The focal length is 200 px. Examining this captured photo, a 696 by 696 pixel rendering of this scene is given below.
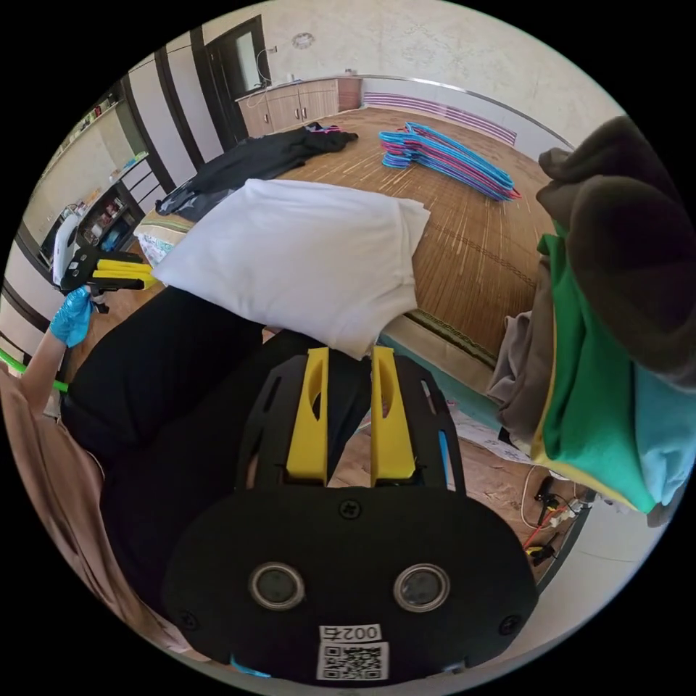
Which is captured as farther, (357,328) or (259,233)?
(259,233)

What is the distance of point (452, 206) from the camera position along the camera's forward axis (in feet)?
1.006

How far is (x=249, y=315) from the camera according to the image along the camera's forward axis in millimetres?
207

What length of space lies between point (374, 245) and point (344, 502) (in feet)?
0.862

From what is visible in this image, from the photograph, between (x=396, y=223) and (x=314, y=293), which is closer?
(x=314, y=293)

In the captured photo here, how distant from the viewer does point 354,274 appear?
0.727ft

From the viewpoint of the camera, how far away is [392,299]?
8.18 inches

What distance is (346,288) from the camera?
214 mm

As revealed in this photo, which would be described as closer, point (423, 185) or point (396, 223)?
point (396, 223)

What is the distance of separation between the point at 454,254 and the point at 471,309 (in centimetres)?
9.5

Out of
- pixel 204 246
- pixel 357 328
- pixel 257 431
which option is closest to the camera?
pixel 257 431

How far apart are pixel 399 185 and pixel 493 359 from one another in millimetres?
371

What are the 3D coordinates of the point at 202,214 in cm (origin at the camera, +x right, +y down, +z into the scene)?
(-32.7, -30.4, 31.7)

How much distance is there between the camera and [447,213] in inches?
11.63

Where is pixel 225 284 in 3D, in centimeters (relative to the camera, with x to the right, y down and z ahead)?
(-15.8, -8.6, 22.1)

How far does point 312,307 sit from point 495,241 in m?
0.341

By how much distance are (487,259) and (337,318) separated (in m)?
0.261

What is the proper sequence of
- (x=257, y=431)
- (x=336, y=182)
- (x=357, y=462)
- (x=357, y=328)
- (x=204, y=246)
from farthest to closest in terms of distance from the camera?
(x=357, y=462) > (x=336, y=182) > (x=204, y=246) > (x=357, y=328) > (x=257, y=431)

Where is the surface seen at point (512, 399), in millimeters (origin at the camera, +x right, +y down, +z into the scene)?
(126, 36, 125)

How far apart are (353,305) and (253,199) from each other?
0.318 m

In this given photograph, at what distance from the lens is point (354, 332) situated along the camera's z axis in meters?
0.194

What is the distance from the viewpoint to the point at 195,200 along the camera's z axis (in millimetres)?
347

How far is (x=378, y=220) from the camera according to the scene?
0.841 feet
